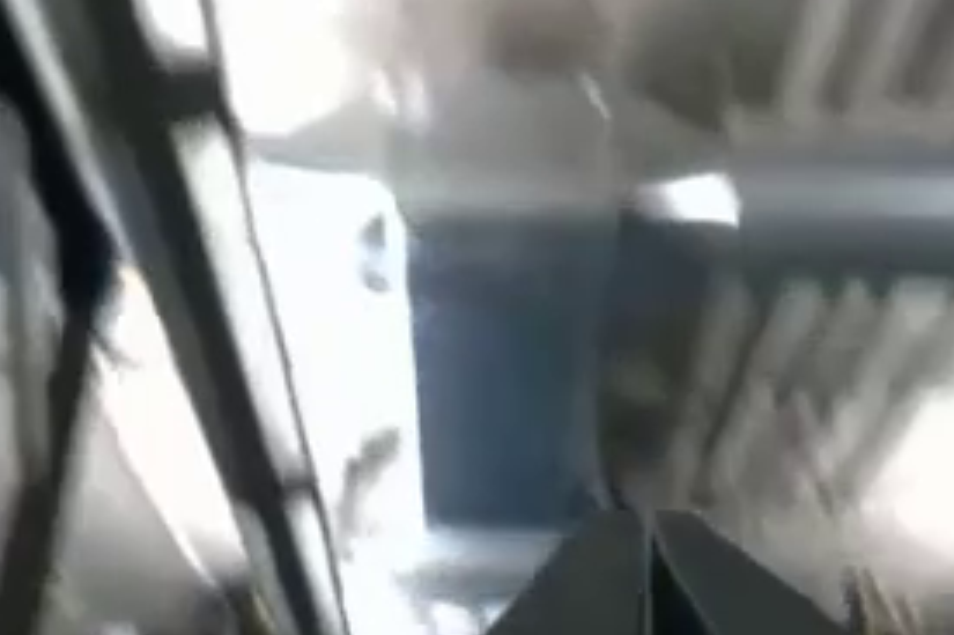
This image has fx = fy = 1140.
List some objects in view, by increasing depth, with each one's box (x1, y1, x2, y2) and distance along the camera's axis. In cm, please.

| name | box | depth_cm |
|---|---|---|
| white ceiling light | [222, 17, 371, 135] | 149.1 |
| blue panel | [409, 219, 614, 527] | 192.3 |

